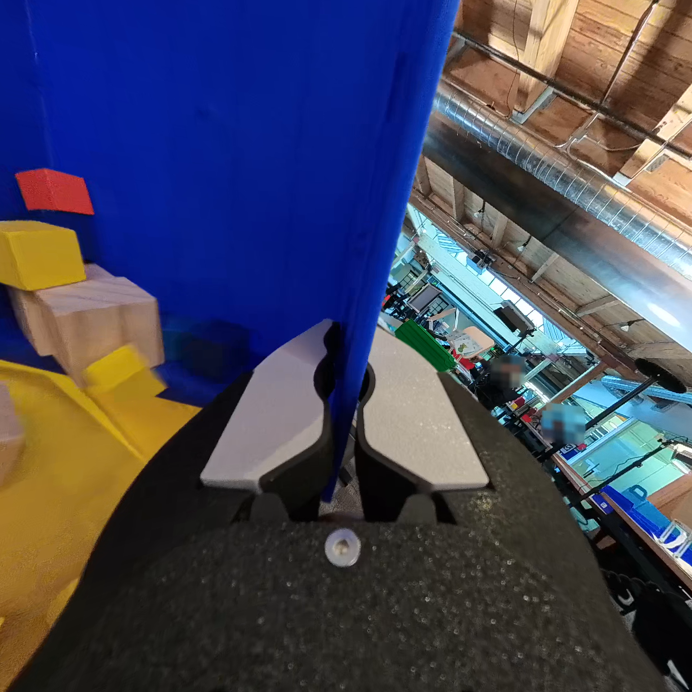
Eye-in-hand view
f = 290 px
- What's the front-to-back distance from the surface at (327, 390) to the surface at (562, 30), relative to the camera? Give it in m. Just the number.
= 2.36
- Along the viewing direction, how far away is the surface at (653, 155)? Give it in m. Just the number.
= 2.41
- How far is the surface at (131, 333) from where the picture was taken? Give it in m. Just the number.
= 0.13
- Depth check: which is nearer the camera, the surface at (355, 387) or the surface at (690, 204)?
= surface at (355, 387)
- Need depth of the surface at (556, 453) from the camera. Give it in m. Just the number.
= 3.01
- What's the distance between the surface at (653, 155) and the surface at (355, 387)? Give it in m. Just the number.
= 3.80
